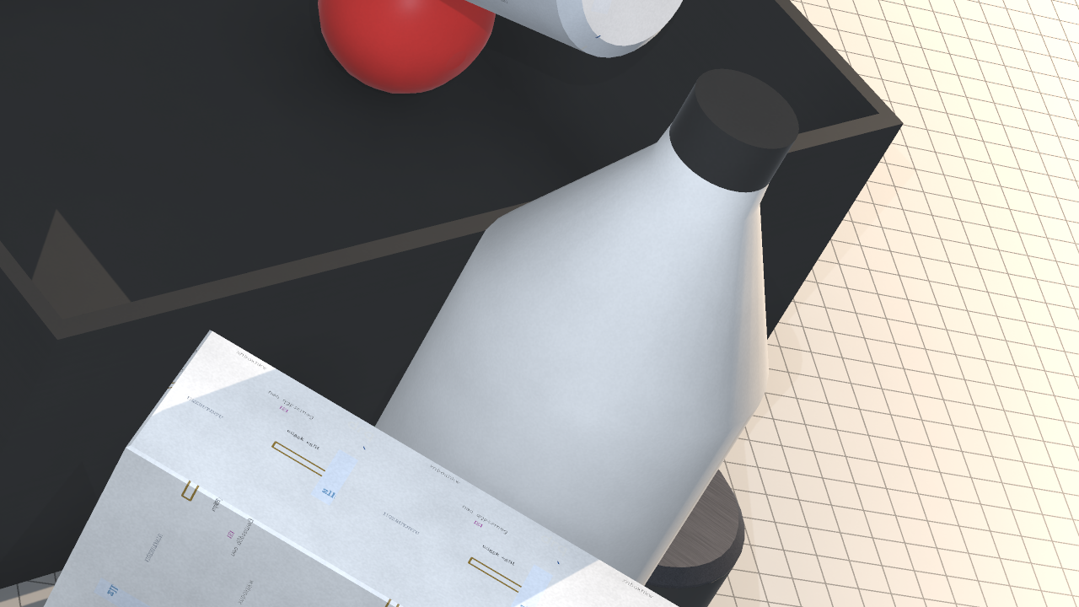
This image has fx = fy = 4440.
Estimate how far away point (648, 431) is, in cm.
117.2
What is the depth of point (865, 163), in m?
1.542
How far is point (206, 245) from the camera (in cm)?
152.2
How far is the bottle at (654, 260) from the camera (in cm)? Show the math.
True size ~ 13.3 cm
Opposite edges: (510, 507), (761, 81)
Size in the image = sqrt((761 - 510)**2 + (507 - 81)**2) = 494 px
Depth = focal length * true size / size in the image = 4440 * 13.3 / 494 = 119.5 cm
